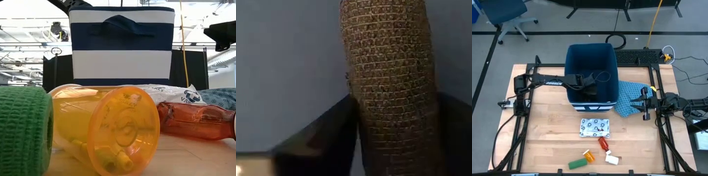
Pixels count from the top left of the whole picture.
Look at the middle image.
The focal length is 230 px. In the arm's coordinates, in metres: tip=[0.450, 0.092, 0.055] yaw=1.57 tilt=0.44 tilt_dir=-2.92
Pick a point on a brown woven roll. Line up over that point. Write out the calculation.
Brown woven roll: pixel (389, 72)
Where the gripper would land: (394, 99)
Offset right in the image ≈ -0.001 m
Offset up in the image ≈ 0.013 m
Image right, in the arm's axes = (cos(yaw), sin(yaw)) = (cos(1.57), sin(1.57)) = (0.001, 1.000)
Image up, in the arm's axes = (-sin(yaw), cos(yaw)) = (-1.000, 0.001)
Move = offset right · image right + offset up · image up = -0.001 · (0.001, 1.000) + 0.013 · (-1.000, 0.001) = (-0.013, -0.001) m
Target = tip + move = (0.450, 0.092) + (-0.013, -0.001) = (0.437, 0.091) m
Distance to move = √((-0.013)² + (-0.001)²) = 0.013 m
Already lined up (within 0.02 m)? 0.013 < 0.02, so yes
